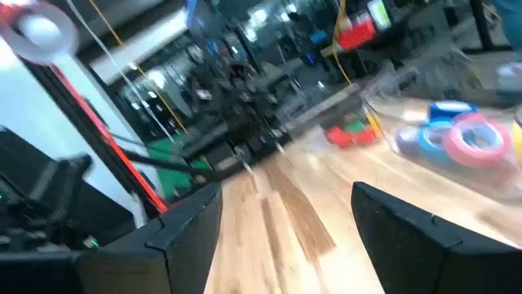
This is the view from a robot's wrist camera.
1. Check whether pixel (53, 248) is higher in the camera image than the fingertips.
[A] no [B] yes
A
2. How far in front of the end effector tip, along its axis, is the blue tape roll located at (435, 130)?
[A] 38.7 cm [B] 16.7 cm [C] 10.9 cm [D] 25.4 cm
D
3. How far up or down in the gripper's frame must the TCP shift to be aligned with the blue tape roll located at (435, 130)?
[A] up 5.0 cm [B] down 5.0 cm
B
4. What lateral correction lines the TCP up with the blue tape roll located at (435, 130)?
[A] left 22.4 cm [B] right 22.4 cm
B
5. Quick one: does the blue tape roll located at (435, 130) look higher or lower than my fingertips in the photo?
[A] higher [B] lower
A
